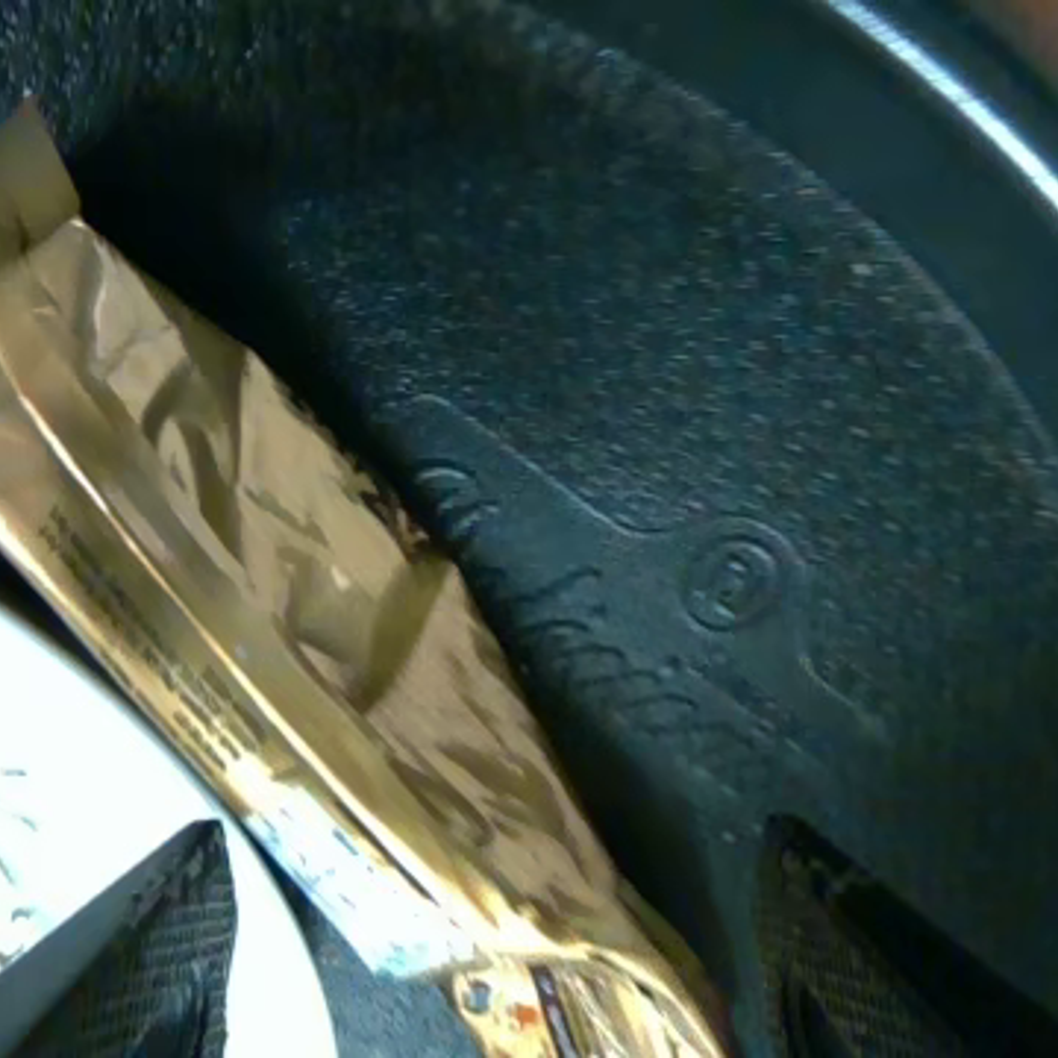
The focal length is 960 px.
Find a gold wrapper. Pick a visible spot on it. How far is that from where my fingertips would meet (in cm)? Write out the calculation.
Where the fingertips would meet: pixel (492, 869), depth ~ 9.5 cm
Gold wrapper: pixel (104, 427), depth ~ 9.7 cm
Forward = object depth - fingertip depth = 9.7 - 9.5 = 0.2 cm
Right of the fingertips ~ -3.9 cm
Down from the fingertips ~ -4.4 cm
Straight-line distance = sqrt(forward**2 + right**2 + down**2) = sqrt(0.2**2 + (-3.9)**2 + (-4.4)**2) = 5.9 cm
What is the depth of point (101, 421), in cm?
9.7
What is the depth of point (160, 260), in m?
0.110
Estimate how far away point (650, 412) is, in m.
0.127
